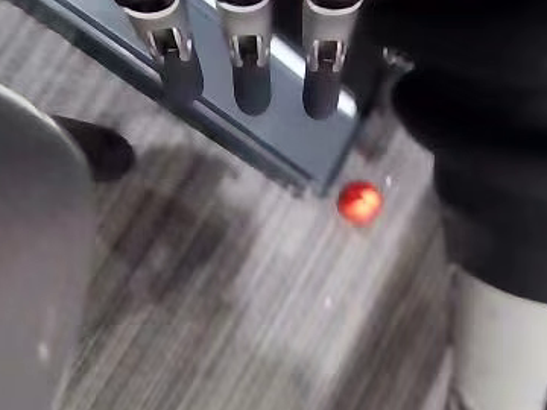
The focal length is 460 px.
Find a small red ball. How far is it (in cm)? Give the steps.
Position in the image: (359, 204)
Opposite edges: (344, 187), (376, 218)
Apparent size = √((376 − 344)² + (218 − 187)²) = 45 px
True size ≈ 6.1 cm
Distance from the camera = focal length × true size ÷ apparent size = 460 × 6.1 ÷ 45 = 62.4 cm
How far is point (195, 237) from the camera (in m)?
0.60
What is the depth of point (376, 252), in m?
0.70
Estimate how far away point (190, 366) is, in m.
0.60
